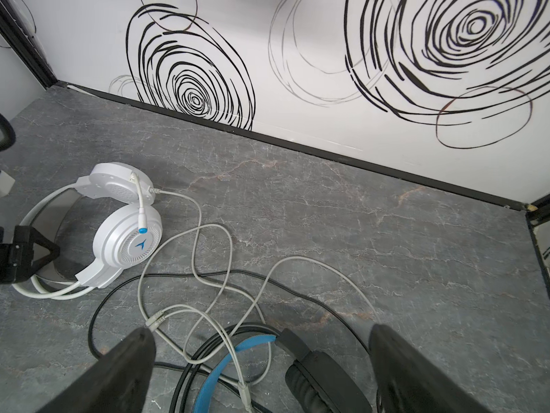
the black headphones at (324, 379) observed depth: 24.2 cm
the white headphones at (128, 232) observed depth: 28.8 cm
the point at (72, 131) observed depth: 49.0 cm
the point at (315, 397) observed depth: 23.2 cm
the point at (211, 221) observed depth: 41.3 cm
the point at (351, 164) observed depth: 52.3 cm
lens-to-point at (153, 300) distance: 34.2 cm
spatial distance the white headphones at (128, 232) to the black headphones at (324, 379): 28.0 cm
